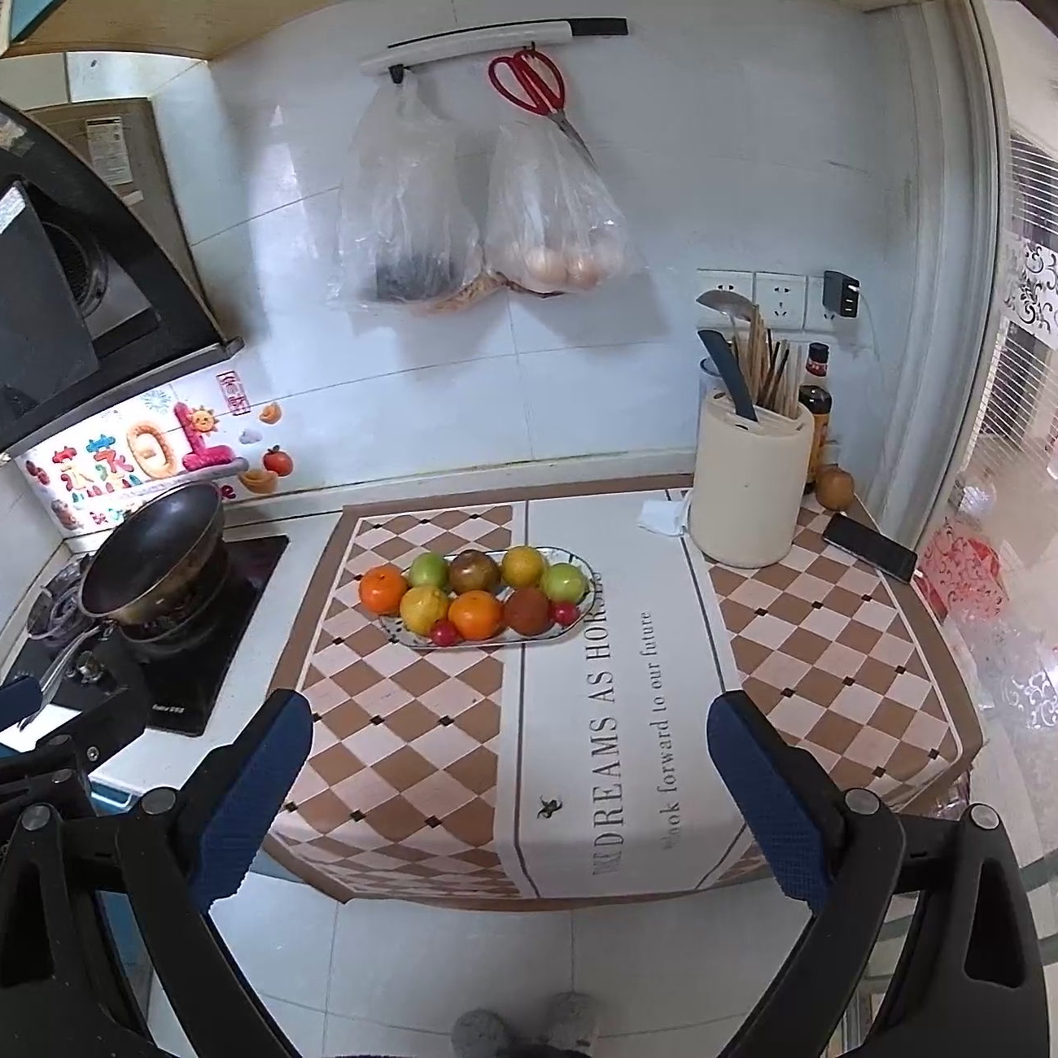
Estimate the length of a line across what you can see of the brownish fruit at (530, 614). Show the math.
Actual span ≈ 5.7 cm
Endpoints: (511, 595), (546, 630)
Span in pixels = √((546 − 511)² + (630 − 595)²) = 49 px
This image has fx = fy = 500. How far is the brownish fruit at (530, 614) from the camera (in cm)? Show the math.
Depth = focal length × actual span / span in pixels = 500 × 5.7 / 49 = 58.2 cm
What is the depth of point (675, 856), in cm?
44.2
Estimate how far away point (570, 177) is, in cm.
44.7
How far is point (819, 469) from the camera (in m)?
0.679
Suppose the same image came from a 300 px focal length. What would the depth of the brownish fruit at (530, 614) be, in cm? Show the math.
Depth = focal length × actual span / span in pixels = 300 × 5.7 / 49 = 34.9 cm
